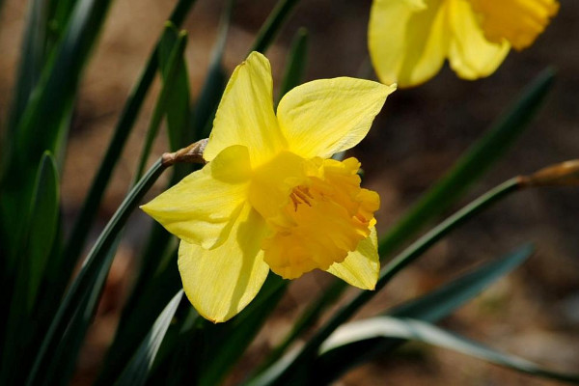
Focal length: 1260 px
How broad is the flower petal at pixel column 226, row 269?
(A) 2.5 cm
(B) 5.2 cm
(C) 1.2 cm
A

What distance is the green leaf at pixel column 423, row 311 from the camera at?
(A) 47.5 cm
(B) 31.2 cm
A

Could you estimate how far the flower petal at pixel column 226, row 269 is from the camera?
(A) 34.2 cm
(B) 286.9 cm
(C) 69.5 cm
(D) 141.2 cm
A

